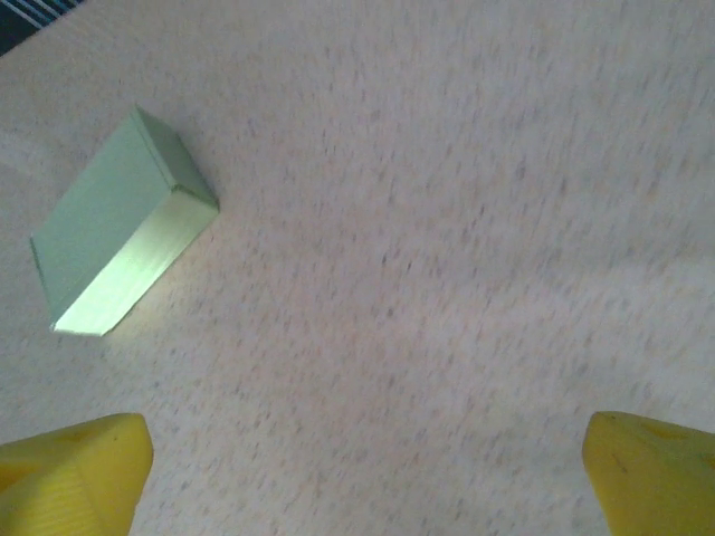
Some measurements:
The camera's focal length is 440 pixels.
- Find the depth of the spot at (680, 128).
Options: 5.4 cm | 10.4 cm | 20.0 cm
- 20.0 cm
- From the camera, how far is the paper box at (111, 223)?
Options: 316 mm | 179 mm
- 316 mm
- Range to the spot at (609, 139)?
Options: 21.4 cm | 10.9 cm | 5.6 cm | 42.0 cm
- 21.4 cm
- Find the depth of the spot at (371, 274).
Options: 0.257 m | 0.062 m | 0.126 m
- 0.257 m
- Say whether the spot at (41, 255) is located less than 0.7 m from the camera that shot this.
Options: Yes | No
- Yes
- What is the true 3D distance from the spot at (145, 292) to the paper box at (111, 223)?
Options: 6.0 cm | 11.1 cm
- 6.0 cm
